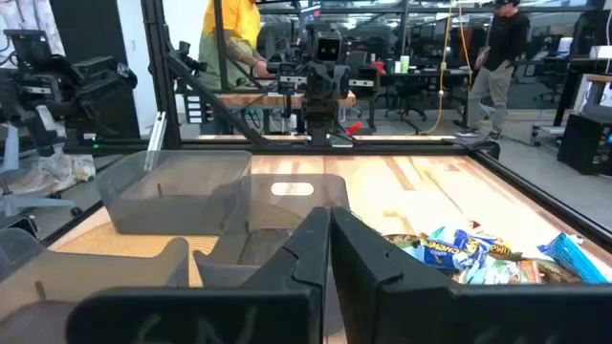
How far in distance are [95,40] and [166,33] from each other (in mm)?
2878

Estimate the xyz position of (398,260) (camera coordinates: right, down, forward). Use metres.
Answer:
(0.021, 0.020, 0.068)

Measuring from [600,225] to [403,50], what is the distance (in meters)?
4.40

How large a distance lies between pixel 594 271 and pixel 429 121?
4877 millimetres

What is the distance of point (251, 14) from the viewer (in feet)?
6.70

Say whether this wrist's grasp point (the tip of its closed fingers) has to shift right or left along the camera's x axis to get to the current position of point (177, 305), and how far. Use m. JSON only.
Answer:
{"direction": "left", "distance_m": 0.024}

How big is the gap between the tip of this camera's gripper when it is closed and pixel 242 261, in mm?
293

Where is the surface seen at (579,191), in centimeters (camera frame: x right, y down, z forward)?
(225.0, 17.7, 252.0)

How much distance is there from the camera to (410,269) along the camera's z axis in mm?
64

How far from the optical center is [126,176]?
0.49m

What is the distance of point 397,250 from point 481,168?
69.9cm

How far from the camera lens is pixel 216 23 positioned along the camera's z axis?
1.84m

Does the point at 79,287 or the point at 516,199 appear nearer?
the point at 79,287

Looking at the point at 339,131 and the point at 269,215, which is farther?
the point at 339,131

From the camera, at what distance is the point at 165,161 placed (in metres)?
0.53

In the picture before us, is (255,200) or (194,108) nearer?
(255,200)

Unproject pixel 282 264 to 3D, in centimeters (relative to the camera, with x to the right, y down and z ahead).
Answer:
(-0.5, 2.0, 6.6)

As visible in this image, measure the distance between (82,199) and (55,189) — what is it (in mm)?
374

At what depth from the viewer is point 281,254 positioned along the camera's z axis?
0.232 feet

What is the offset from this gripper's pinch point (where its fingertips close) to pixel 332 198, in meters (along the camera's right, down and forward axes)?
(0.027, 0.019, 0.302)

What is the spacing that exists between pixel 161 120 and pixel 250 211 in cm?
42.9

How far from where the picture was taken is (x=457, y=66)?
154.49 inches

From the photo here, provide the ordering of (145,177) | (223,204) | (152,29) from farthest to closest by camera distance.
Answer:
(152,29) → (145,177) → (223,204)

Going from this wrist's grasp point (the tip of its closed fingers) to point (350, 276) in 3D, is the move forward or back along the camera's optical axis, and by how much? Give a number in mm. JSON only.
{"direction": "back", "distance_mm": 30}

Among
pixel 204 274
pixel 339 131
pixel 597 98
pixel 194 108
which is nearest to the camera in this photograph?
pixel 204 274

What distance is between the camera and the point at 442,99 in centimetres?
445.8

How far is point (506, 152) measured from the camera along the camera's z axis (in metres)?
3.46
